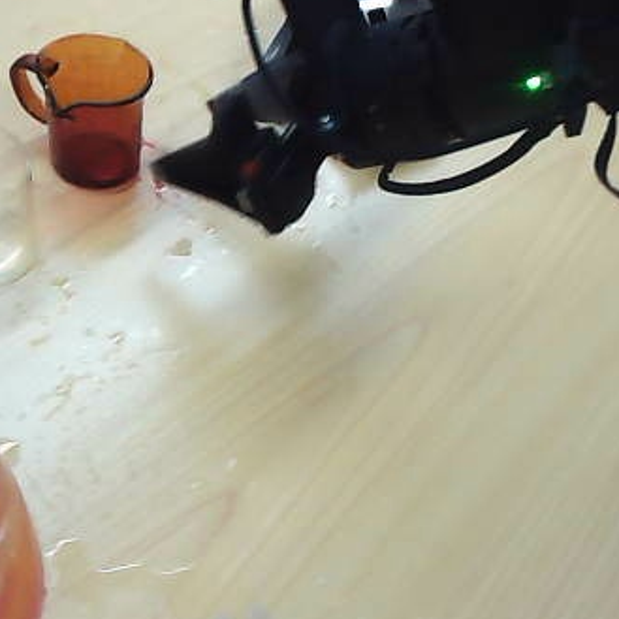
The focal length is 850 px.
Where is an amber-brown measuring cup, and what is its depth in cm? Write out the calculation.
Pixel: (95, 78)
Edges: (48, 131), (151, 79)
Apparent span = √((151 - 48)² + (131 - 79)²) = 115 px
Real span ≈ 6.1 cm
Distance = focal length · real span / apparent span = 850 · 6.1 / 115 = 45.1 cm
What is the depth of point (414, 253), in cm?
50.0
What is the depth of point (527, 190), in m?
0.553
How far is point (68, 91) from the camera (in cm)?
45.4
